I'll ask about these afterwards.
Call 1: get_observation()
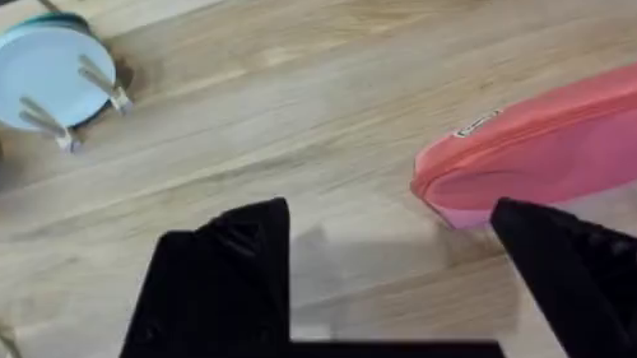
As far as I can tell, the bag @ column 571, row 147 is 33.9 cm from the camera.
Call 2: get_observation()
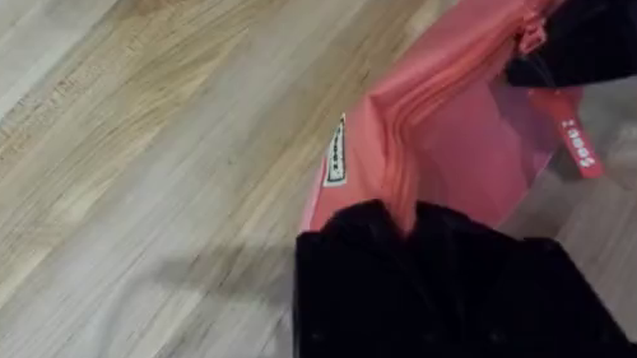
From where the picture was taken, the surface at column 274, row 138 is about 29.1 cm away.
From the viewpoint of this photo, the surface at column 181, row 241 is 27.5 cm away.
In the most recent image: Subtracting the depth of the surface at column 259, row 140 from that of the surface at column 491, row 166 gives -5.6 cm.
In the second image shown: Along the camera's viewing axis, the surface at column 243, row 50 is 30.7 cm out.
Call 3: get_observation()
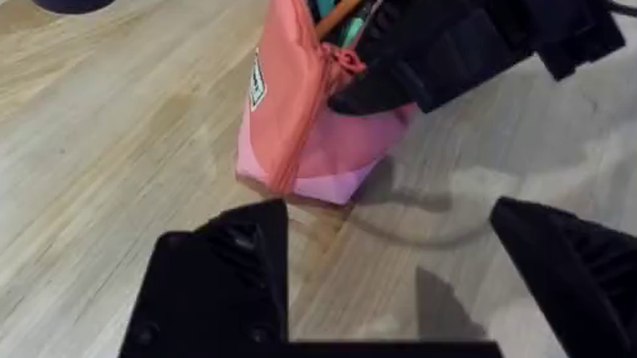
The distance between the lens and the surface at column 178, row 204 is 28.7 cm.
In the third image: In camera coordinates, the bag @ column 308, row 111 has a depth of 24.2 cm.
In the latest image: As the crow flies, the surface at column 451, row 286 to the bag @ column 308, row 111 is 14.2 cm.
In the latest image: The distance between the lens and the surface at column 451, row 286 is 29.2 cm.
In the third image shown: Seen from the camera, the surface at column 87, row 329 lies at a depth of 23.9 cm.
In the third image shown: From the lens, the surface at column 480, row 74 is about 19.6 cm away.
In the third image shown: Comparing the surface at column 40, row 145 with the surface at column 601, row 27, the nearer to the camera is the surface at column 601, row 27.
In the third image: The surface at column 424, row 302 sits 28.3 cm from the camera.
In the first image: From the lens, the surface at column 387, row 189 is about 41.8 cm away.
